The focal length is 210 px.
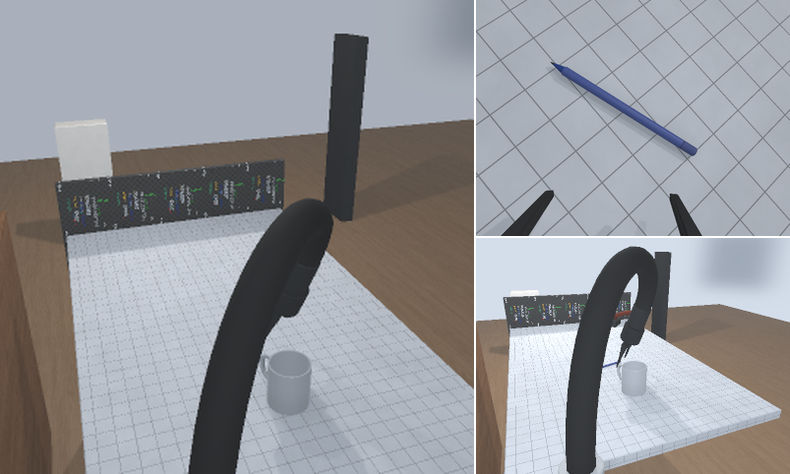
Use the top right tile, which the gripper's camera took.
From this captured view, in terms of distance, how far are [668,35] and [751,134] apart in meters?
0.118

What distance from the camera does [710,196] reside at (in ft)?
0.566

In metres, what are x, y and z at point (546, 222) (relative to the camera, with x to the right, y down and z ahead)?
(-0.065, 0.078, 0.156)

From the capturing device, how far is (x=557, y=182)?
0.529 ft

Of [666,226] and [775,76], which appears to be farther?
[775,76]

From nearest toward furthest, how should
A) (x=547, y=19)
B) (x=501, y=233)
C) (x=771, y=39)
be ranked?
(x=501, y=233) < (x=547, y=19) < (x=771, y=39)

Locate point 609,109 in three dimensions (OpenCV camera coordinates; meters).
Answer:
(-0.020, -0.007, 0.175)

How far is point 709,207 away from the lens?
171 mm

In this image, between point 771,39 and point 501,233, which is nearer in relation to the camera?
point 501,233

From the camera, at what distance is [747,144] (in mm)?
184

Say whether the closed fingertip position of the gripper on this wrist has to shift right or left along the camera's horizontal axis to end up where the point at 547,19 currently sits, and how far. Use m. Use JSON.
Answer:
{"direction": "left", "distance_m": 0.061}

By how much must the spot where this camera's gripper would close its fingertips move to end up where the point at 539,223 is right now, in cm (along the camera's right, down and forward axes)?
(-5.6, 3.0, 2.1)

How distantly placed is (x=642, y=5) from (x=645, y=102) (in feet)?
0.305

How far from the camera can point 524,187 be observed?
6.22 inches

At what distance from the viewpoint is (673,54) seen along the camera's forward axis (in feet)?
0.624

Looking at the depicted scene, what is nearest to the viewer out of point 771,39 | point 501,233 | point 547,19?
point 501,233

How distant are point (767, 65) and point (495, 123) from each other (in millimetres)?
247

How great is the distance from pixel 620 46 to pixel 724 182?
0.148 meters

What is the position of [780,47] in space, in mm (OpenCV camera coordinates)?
(145, -69, 204)

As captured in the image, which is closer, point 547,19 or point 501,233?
point 501,233

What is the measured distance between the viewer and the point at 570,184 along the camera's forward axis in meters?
0.162

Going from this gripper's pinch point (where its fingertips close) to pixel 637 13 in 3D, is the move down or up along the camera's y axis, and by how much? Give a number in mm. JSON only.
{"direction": "up", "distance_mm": 147}

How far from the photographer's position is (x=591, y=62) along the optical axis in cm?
18.0

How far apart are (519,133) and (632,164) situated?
0.305ft

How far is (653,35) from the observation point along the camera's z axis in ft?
0.627

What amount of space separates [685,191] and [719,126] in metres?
0.064

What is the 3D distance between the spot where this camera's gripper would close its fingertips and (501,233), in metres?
0.091
